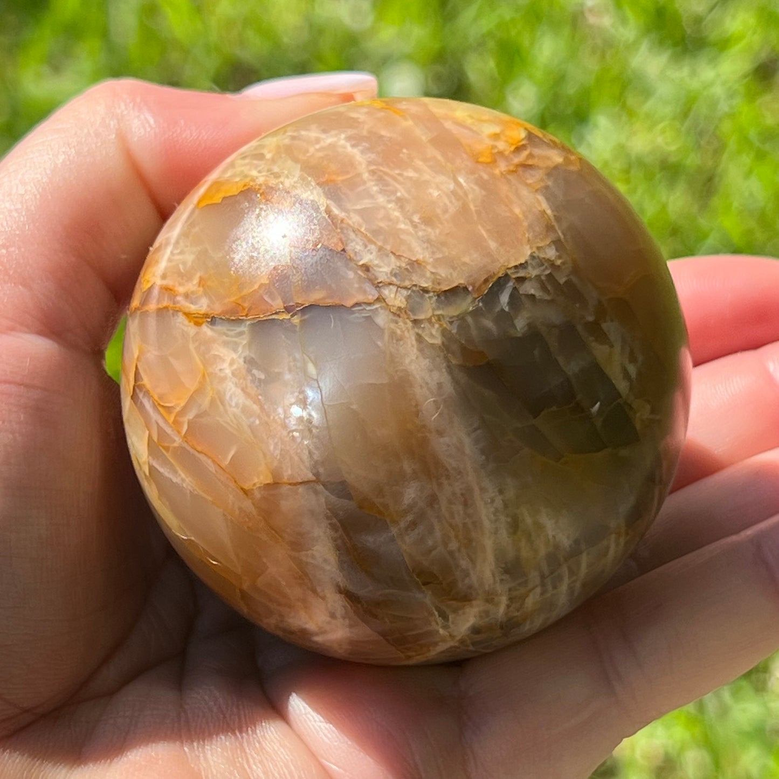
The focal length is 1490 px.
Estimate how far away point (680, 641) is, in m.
0.187
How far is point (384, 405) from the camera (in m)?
0.159
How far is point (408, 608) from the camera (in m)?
0.167
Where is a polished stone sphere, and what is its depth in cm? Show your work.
Position in the image: (406, 379)
Edges: (149, 492), (667, 270)
Size in pixels = sqrt((667 - 149)^2 + (492 - 270)^2) = 564 px
Physical size ≈ 6.2 cm
Distance = focal length * physical size / size in pixels = 1490 * 6.2 / 564 = 16.4 cm
